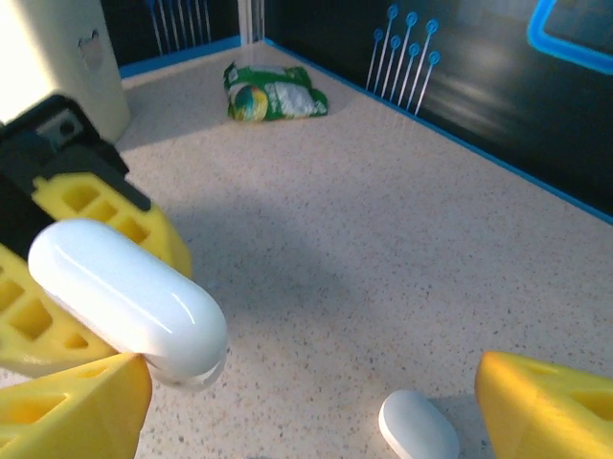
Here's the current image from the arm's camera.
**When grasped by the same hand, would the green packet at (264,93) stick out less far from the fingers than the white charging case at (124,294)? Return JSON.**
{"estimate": "no"}

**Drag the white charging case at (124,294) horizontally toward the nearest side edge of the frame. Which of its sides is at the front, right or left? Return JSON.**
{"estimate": "left"}

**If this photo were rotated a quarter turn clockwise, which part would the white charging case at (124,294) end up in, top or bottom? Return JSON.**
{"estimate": "top"}

